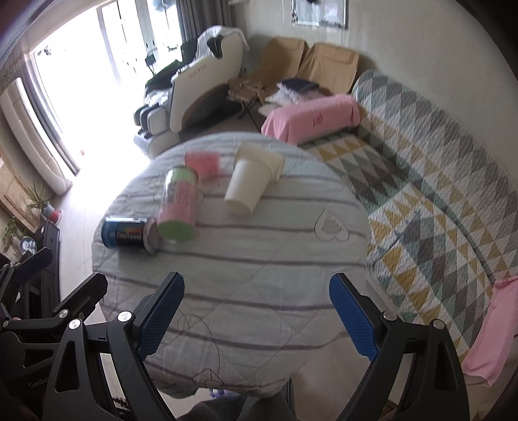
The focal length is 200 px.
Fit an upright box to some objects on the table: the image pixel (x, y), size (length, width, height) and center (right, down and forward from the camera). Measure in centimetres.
blue can: [117, 232]; [11.9, 4.9, 6.0]; [-22.5, 4.7, 30.2] cm
pink and green container: [176, 218]; [13.2, 6.0, 6.3]; [-13.5, -1.3, 33.9] cm
white cup: [251, 177]; [8.9, 6.0, 6.0]; [-1.8, -3.5, 34.9] cm

